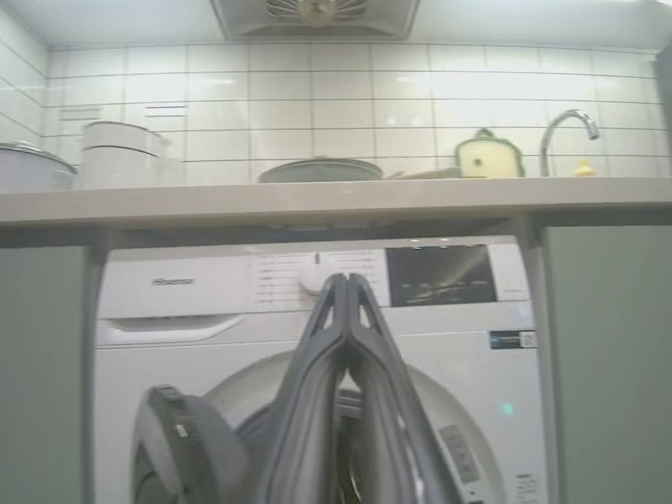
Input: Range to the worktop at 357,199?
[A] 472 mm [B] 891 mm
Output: A
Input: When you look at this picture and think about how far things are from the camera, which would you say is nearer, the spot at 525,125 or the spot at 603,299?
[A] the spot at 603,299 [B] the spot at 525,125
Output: A
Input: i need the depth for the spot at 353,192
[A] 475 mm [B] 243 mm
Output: A
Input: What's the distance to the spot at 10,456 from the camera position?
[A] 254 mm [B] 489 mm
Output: B
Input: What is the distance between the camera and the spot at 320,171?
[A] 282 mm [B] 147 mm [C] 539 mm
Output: C
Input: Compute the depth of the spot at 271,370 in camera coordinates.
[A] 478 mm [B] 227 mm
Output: A
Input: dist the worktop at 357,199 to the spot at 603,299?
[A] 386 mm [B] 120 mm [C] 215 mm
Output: A
